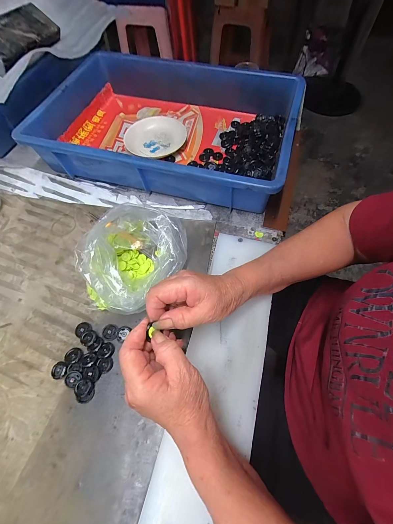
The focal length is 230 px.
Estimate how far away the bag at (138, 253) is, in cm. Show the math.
Endpoints: (75, 259), (186, 259)
Physical size ≈ 14.6 cm
Apparent size = 186 - 75 = 111 px
Depth = focal length · physical size / apparent size = 230 · 14.6 / 111 = 30.3 cm
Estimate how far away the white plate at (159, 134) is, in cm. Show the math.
Endpoints: (123, 137), (186, 137)
Physical size ≈ 12.3 cm
Apparent size = 186 - 123 = 63 px
Depth = focal length · physical size / apparent size = 230 · 12.3 / 63 = 44.9 cm
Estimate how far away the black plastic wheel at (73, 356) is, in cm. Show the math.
Endpoints: (64, 355), (83, 355)
Physical size ≈ 2.3 cm
Apparent size = 83 - 64 = 19 px
Depth = focal length · physical size / apparent size = 230 · 2.3 / 19 = 27.8 cm
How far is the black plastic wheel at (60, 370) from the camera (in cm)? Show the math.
Endpoints: (59, 361), (59, 379)
Physical size ≈ 2.2 cm
Apparent size = 379 - 361 = 18 px
Depth = focal length · physical size / apparent size = 230 · 2.2 / 18 = 28.1 cm
